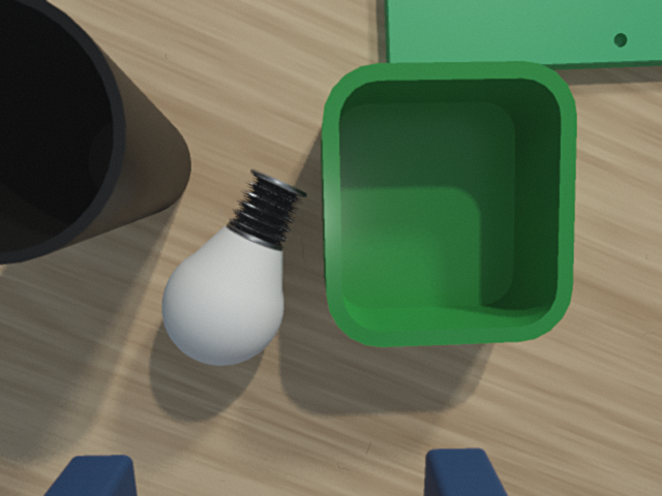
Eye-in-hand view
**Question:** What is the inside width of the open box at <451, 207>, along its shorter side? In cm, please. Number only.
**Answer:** 8

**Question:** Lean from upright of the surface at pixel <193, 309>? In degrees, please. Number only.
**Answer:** 73

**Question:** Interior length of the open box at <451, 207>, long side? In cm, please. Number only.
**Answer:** 9

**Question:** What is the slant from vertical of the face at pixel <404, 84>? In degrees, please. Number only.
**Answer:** 1

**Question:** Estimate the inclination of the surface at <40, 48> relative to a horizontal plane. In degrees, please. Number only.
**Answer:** 84

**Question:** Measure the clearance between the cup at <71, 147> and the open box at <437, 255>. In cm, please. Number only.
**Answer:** 5

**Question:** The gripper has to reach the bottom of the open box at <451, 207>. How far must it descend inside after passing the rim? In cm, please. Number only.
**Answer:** 4

